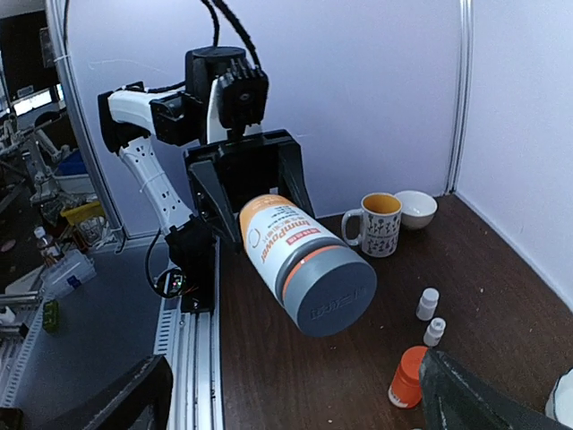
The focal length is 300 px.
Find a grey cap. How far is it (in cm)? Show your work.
Location: (331, 290)
Edges: (292, 320), (367, 264)
Size in the image = √((367 − 292)² + (320 − 264)²) = 94 px
Real size ≈ 4.7 cm
Depth = focal length × real size ÷ size in the image = 300 × 4.7 ÷ 94 = 15.0 cm
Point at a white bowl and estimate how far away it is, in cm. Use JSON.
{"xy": [418, 205], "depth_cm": 72.1}
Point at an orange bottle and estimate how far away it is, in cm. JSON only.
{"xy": [405, 391], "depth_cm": 33.5}
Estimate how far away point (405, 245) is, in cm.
67.6
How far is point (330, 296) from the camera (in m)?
0.148
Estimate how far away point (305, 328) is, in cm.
15.0
